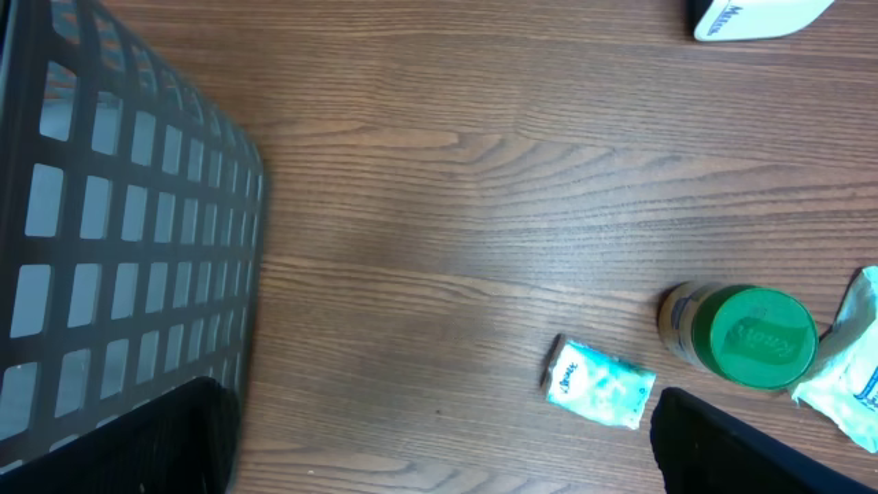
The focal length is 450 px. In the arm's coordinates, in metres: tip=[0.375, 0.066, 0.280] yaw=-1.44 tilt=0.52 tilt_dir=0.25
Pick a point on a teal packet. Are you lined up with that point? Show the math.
Teal packet: pixel (598, 386)
Spot straight below the gripper: (462, 307)
Error right in the picture ≈ 0.106 m
Error up in the picture ≈ -0.057 m
Picture right, in the arm's axes = (cos(yaw), sin(yaw)) = (cos(-1.44), sin(-1.44)) = (0.130, -0.991)
Picture up, in the arm's axes = (-sin(yaw), cos(yaw)) = (0.991, 0.130)
Move = error right * picture right + error up * picture up = 0.106 * (0.130, -0.991) + (-0.057) * (0.991, 0.130) = (-0.043, -0.112) m
Goal = tip + move = (0.375, 0.066) + (-0.043, -0.112) = (0.332, -0.046) m
Length of the move = sqrt((-0.043)^2 + (-0.112)^2) = 0.120 m
Lined up (within 0.02 m)? 0.120 >= 0.02, so no
